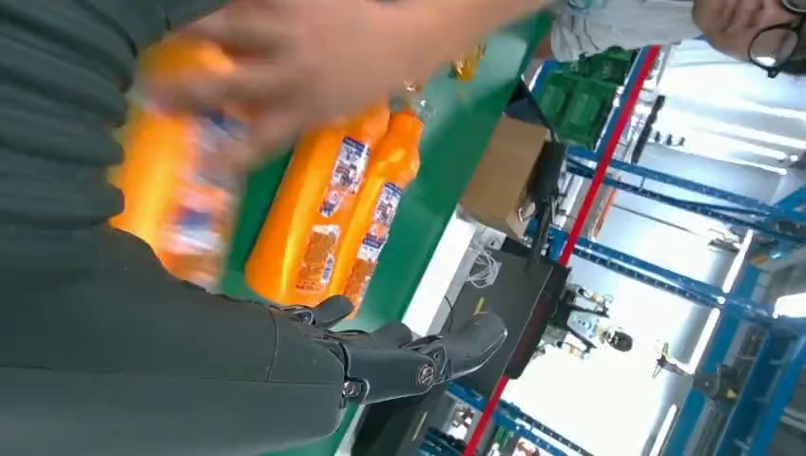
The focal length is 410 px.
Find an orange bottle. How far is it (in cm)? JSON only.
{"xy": [292, 256], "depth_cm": 39.3}
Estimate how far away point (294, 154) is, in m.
0.408
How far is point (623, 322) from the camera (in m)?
4.011
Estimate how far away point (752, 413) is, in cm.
206.7
